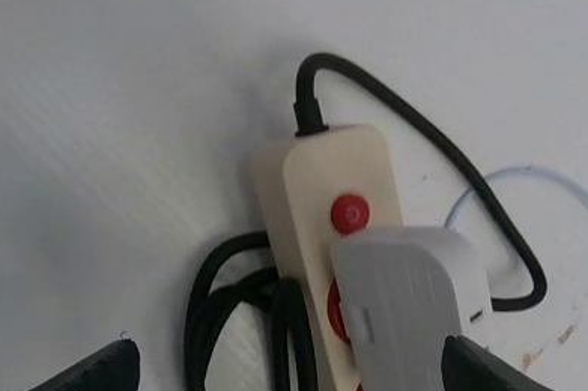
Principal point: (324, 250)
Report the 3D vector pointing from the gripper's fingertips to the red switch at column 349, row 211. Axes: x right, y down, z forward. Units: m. [0.017, -0.038, 0.062]
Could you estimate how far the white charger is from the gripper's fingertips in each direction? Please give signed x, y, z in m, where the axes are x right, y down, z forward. [0.036, -0.014, 0.034]
